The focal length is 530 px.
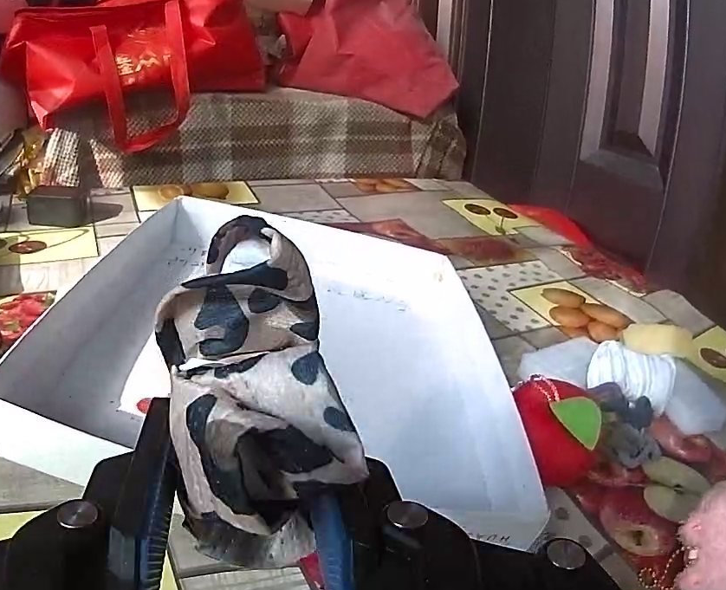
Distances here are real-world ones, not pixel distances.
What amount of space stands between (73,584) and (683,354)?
0.46 metres

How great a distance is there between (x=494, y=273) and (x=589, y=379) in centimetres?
24.0

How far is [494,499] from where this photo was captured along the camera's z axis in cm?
26.4

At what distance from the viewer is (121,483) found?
7.9cm

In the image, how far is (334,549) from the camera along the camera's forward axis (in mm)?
75

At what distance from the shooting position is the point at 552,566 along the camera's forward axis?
70 mm

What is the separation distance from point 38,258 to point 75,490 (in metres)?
0.31

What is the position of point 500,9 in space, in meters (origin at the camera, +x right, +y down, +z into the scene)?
(0.293, -0.538, 0.909)

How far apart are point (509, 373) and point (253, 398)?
0.34 metres

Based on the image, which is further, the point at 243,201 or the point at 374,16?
the point at 374,16

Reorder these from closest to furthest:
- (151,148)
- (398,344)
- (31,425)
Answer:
(31,425) < (398,344) < (151,148)

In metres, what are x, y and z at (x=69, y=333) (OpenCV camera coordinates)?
(-0.157, 0.022, 0.257)

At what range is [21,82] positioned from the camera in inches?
26.57

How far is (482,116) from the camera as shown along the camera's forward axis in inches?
38.83

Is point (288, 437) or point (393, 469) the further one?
point (393, 469)

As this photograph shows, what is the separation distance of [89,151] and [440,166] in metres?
0.61

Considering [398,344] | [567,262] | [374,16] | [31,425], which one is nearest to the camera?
[31,425]

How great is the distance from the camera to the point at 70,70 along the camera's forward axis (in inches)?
25.21

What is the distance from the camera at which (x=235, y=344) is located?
0.10 meters

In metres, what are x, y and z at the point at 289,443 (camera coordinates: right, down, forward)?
(-0.011, 0.024, 0.083)

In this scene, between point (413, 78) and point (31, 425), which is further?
point (413, 78)

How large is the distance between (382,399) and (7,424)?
218 mm

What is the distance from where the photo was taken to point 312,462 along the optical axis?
0.08 meters
